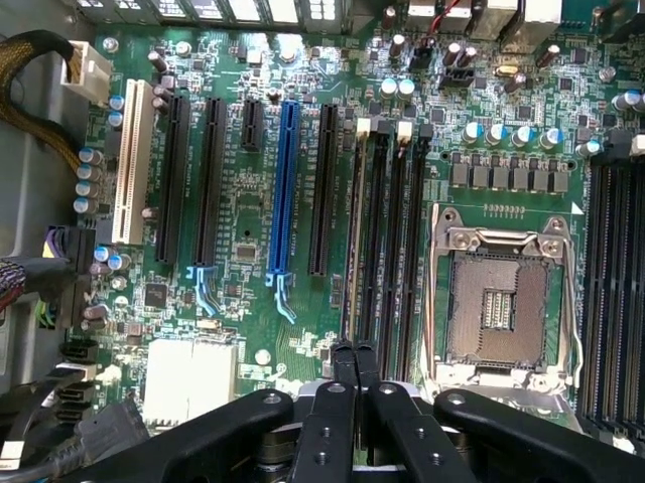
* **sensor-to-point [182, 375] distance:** 0.207 m
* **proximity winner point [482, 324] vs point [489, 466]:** Point [489, 466]
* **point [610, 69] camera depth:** 0.208 m
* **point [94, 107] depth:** 0.220 m
